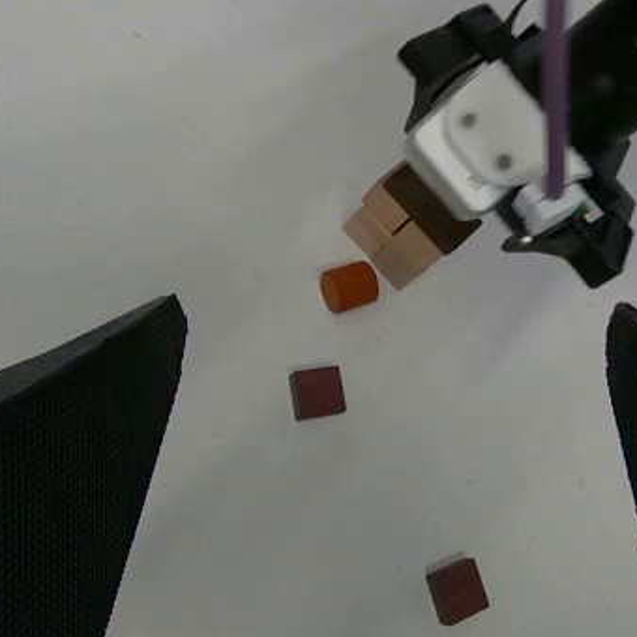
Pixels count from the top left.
From the camera's view, which side of the dark reddish-brown cube located at (456, 587) should I push, left or right, to slide it away from the round-edged orange-brown block located at (349, 287)?
1) right
2) left
Answer: 2
If I stand where the camera is, which way do I move my hand to go from the dark reddish-brown cube located at (456, 587) to the round-edged orange-brown block located at (349, 287), right or left?
1) left
2) right
Answer: 1
